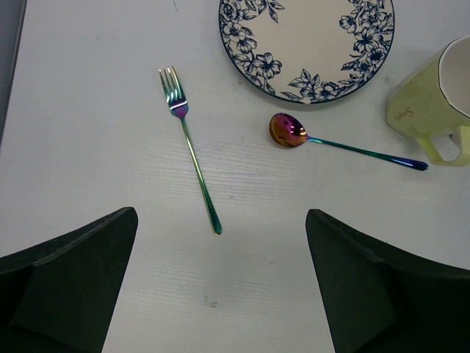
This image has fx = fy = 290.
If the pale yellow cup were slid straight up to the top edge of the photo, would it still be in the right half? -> yes
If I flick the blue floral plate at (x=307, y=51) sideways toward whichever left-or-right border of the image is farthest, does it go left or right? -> left
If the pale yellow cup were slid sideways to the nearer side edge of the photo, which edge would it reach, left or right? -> right
